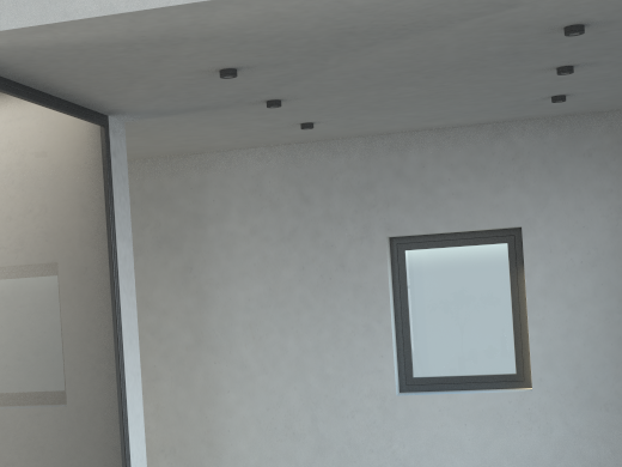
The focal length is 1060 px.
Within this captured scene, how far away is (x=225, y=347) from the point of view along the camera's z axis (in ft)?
25.0

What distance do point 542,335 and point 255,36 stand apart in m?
3.75

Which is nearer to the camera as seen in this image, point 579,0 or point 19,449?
point 579,0

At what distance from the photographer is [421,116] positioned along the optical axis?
22.1ft

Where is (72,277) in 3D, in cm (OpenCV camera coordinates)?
(-117, 21, 512)

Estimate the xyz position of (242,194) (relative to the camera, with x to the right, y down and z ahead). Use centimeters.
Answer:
(-50, -28, 762)

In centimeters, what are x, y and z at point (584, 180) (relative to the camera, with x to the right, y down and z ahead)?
(178, -34, 719)

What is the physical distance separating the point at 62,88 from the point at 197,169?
2815 mm

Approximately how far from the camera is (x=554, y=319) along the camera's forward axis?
7193 mm

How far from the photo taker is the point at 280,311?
7542mm

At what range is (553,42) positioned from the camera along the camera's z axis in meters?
4.83

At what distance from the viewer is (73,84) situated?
4843 millimetres

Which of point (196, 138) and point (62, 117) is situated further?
point (196, 138)

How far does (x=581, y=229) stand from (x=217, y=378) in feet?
8.87

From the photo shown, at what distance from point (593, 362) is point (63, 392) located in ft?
12.3

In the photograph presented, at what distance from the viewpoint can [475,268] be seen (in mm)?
7513

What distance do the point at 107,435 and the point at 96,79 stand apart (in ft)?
6.07

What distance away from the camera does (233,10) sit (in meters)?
3.79

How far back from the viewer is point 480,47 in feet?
15.7

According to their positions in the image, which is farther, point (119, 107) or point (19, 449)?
point (119, 107)

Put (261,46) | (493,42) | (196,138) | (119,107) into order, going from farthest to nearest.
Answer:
(196,138) > (119,107) > (493,42) > (261,46)

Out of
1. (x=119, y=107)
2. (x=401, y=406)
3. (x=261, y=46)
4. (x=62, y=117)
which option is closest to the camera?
(x=261, y=46)

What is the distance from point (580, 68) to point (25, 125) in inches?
109
